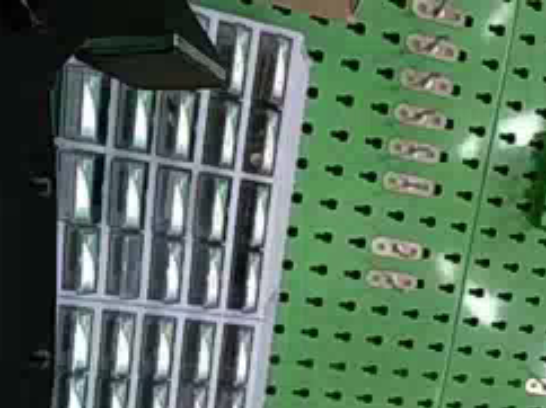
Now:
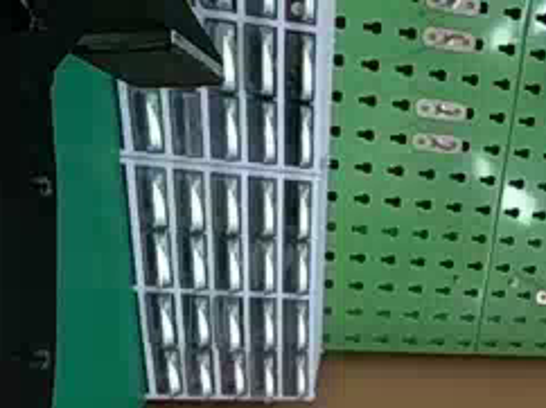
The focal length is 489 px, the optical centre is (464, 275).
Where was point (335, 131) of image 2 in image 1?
[287, 266]
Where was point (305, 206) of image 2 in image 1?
[245, 350]
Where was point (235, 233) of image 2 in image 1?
[164, 378]
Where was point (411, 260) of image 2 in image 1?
[358, 396]
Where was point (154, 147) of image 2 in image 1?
[85, 287]
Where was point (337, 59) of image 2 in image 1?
[296, 197]
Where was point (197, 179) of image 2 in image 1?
[128, 321]
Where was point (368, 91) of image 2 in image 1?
[325, 228]
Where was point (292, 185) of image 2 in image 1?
[232, 330]
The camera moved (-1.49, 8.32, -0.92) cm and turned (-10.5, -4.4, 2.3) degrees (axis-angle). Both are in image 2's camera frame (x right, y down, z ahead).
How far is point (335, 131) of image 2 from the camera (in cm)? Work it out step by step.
In image 1: (287, 266)
Lens distortion: small
Corrected for the turn = (287, 266) rotated by (10.5, 4.4, -2.3) degrees = (324, 183)
Parallax in y = 183 - 131 = 52 px
Pixels from centre = 183 - 275 = -92 px
Depth = (focal length × move down - pixels from centre × move ahead) / parallax = (489 × 8.32 - (-92) × (-0.92)) / 52 = (4068.48 - 84.64) / 52 = 3983.84 / 52 = 76.6 cm
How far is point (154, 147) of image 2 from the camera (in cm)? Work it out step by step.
In image 1: (85, 287)
Lens distortion: too large to triangulate
Estimated depth ≈ 59.5 cm
